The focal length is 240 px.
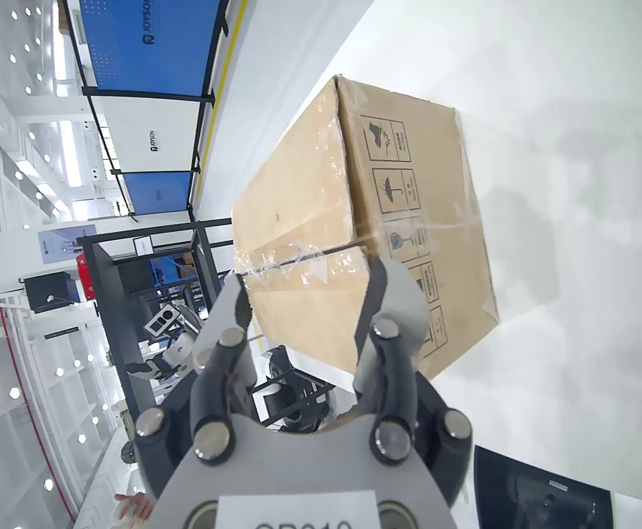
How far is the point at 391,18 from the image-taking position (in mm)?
262

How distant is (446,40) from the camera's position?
0.226 m

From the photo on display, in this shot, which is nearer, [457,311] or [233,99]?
[457,311]

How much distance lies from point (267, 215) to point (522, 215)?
26.9 cm

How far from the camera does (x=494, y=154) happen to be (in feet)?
0.741

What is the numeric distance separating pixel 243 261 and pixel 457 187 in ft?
1.038

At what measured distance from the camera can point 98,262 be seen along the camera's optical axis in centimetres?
67.9

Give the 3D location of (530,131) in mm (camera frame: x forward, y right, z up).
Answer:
(198, 190, 121)

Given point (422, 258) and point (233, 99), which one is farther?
point (233, 99)

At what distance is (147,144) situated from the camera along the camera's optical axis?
2.809 meters

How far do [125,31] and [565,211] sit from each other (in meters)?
2.752

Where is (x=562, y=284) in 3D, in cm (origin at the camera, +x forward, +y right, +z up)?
(20.9, 22.6, -1.5)

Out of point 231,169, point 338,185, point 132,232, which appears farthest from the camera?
point 231,169

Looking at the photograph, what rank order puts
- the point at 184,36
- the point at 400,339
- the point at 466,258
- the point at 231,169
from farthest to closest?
the point at 231,169
the point at 184,36
the point at 466,258
the point at 400,339

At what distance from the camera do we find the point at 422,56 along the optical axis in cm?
25.1

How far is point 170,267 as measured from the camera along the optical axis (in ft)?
9.631

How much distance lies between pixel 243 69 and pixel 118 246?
9.096 feet

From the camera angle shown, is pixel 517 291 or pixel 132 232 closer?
pixel 517 291

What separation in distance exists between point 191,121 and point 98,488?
6.021m

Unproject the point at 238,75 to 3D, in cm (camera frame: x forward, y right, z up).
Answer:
(197.6, -65.5, 163.9)

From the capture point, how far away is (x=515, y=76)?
0.633 ft

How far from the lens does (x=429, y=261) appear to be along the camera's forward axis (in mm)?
201

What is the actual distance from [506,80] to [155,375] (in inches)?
22.22
